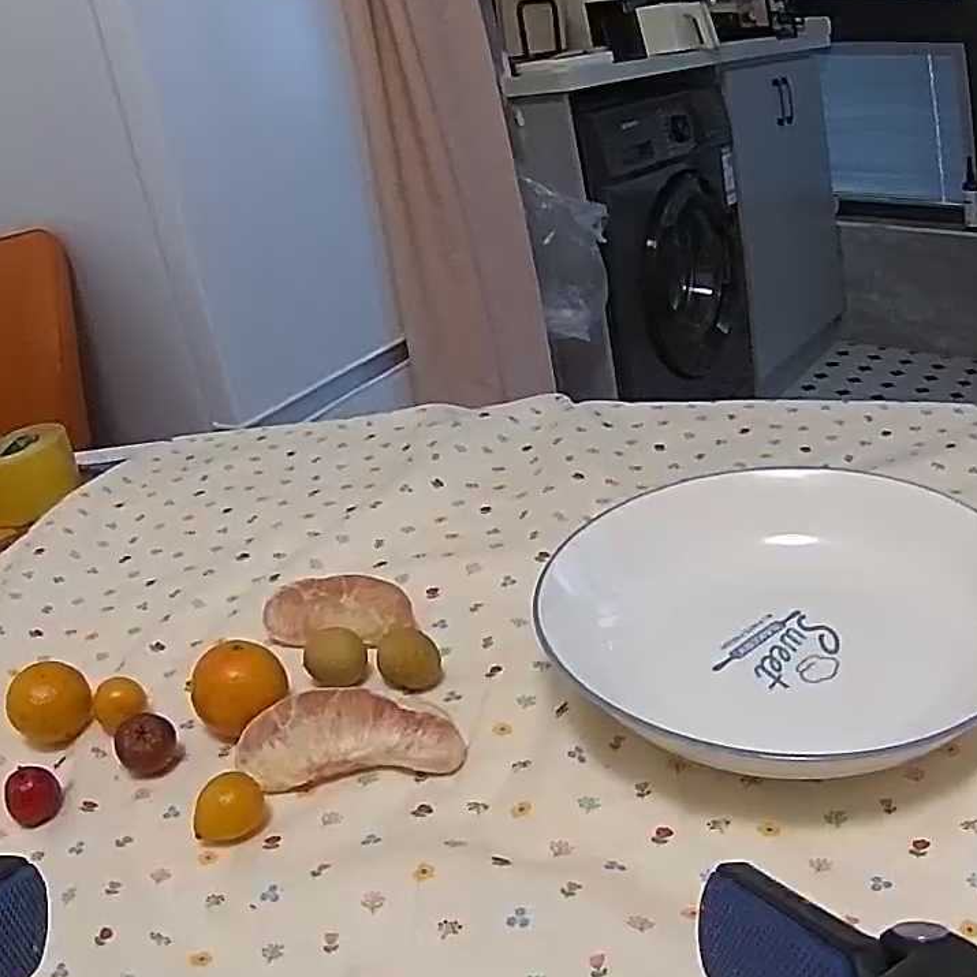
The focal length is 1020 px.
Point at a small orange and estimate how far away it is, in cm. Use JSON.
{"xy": [237, 679], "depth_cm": 41.8}
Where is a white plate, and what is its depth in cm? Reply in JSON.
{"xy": [767, 618], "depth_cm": 41.1}
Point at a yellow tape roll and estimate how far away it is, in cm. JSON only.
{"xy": [23, 470], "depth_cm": 69.8}
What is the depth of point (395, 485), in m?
0.589
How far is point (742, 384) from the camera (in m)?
2.170
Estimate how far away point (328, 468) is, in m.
0.667
